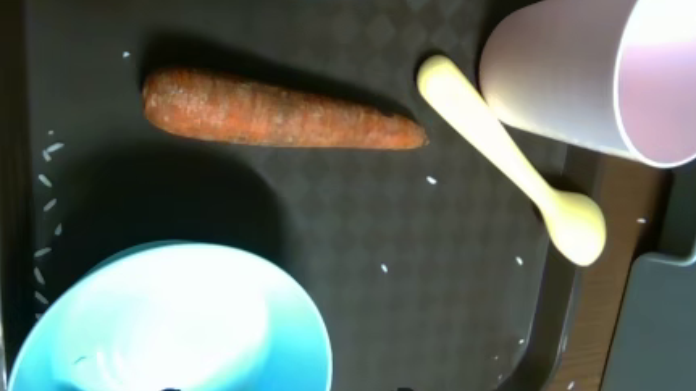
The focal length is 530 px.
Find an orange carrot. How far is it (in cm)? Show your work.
Location: (278, 112)
Opposite edges: (279, 145), (288, 88)
Span in the image = √((288 - 279)² + (145 - 88)²) = 58 px
Physical span ≈ 2.3 cm
Depth = focal length × physical span / span in the image = 530 × 2.3 / 58 = 21.0 cm
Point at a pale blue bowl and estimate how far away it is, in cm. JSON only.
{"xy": [173, 365], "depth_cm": 23.8}
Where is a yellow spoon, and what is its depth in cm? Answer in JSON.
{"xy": [520, 157], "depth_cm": 26.9}
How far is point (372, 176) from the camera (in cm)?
25.2
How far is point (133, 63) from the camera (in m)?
0.202
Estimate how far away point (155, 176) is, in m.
0.216
